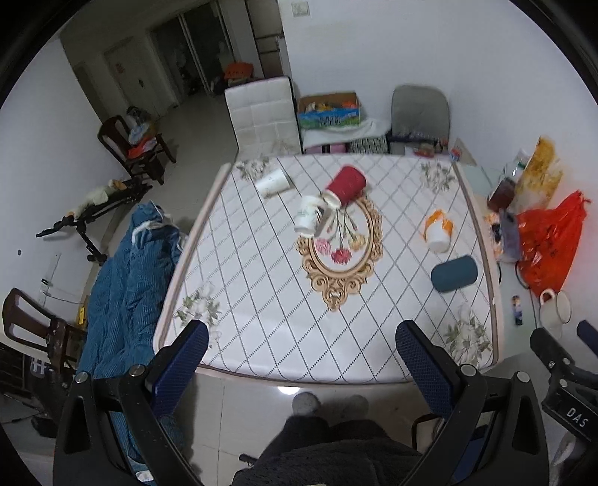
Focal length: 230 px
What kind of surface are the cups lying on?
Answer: They are on a table with a white covering that has a diamond pattern and floral designs.
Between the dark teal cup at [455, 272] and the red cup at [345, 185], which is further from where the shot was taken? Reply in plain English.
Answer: Of the red cup at [345, 185] and the dark teal cup at [455, 272], the one farther from the camera is the red cup.
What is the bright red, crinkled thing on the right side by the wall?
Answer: It is a red plastic bag.
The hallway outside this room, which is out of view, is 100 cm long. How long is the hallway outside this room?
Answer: The hallway is 100 cm long.
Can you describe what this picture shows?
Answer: A view from above shows several cups on a patterned white table in a home, with chairs around the room, a blue quilted blanket to the left, and two dark gripper fingers in the foreground.
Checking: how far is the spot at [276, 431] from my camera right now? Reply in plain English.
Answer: In this image, the depth of the spot at [276, 431] is roughly 94.5 cm.
